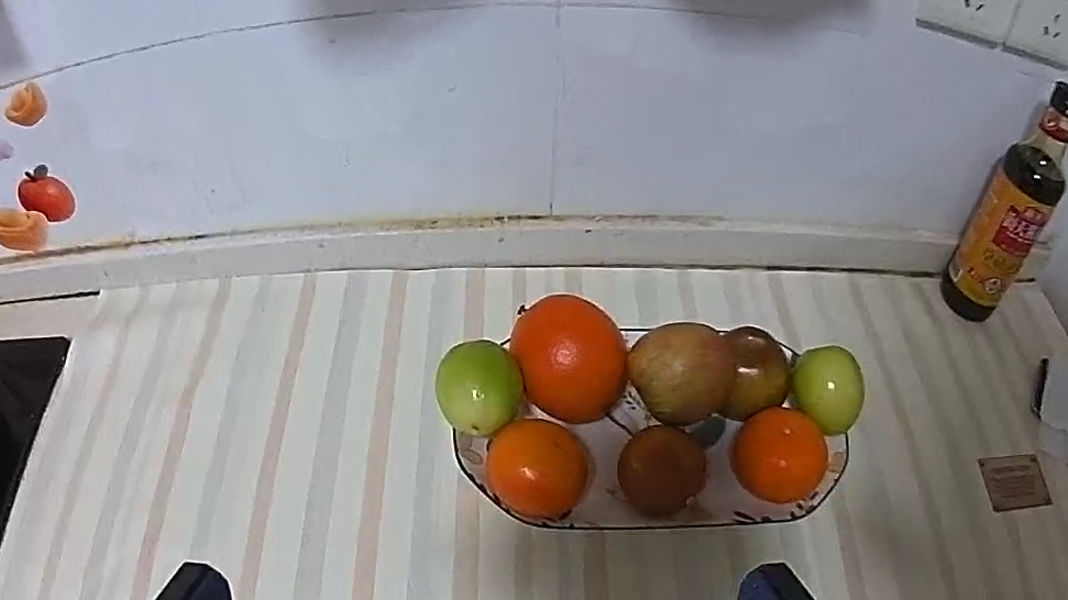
In this wrist-camera shot, is the green apple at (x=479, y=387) to the right or the left of the sauce bottle? -> Left.
Across the image, toward the oval fruit plate at (x=724, y=501), which way does the green apple need to go? Left or right? -> Right.
Is the green apple narrow enough to fit between gripper fingers that open to 3.7 inches? (yes/no) -> Yes.
Which direction in the image, down or up, should the green apple be moved toward the sauce bottle? -> Up.
